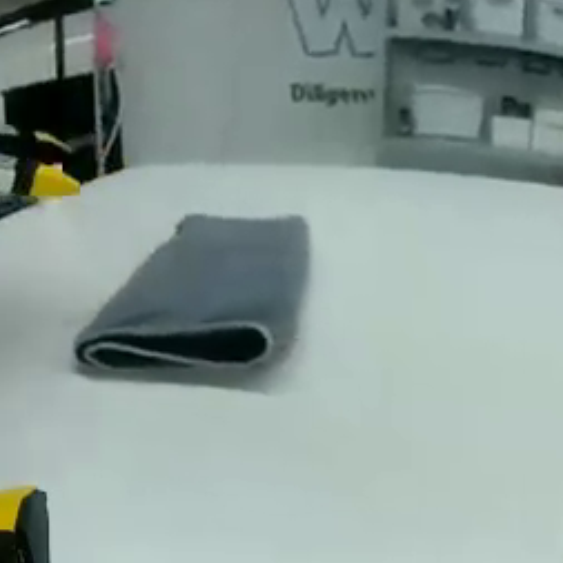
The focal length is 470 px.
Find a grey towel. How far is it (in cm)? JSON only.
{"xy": [214, 299], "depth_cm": 42.7}
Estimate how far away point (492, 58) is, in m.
2.396
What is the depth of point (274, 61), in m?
2.652
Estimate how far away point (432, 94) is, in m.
2.229
